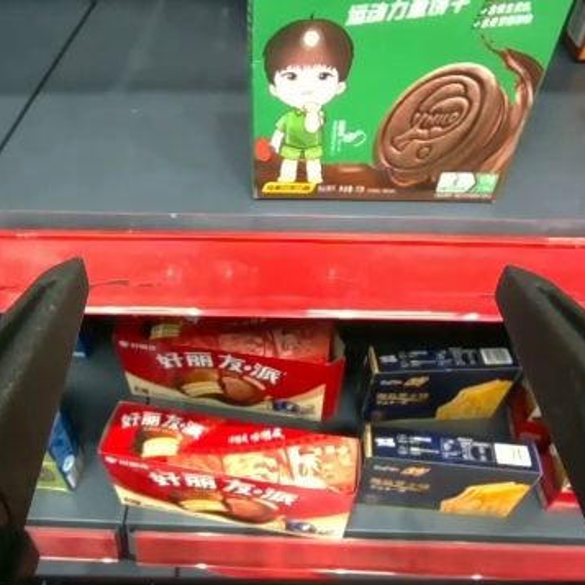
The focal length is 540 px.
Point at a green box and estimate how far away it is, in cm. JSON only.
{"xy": [394, 74], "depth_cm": 20.2}
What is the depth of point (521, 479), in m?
0.472
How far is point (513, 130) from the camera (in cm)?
21.5
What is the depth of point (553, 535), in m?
0.510
